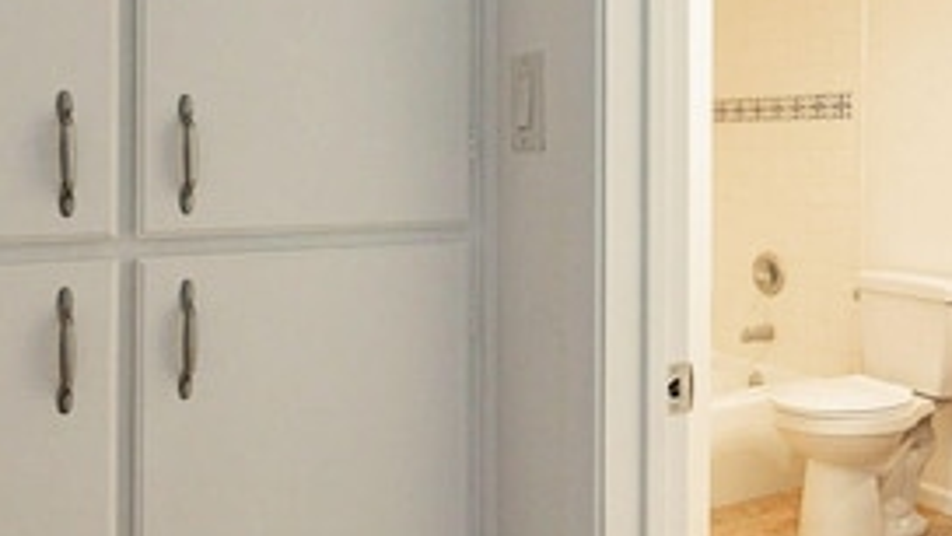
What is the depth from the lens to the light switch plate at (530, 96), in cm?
138.1
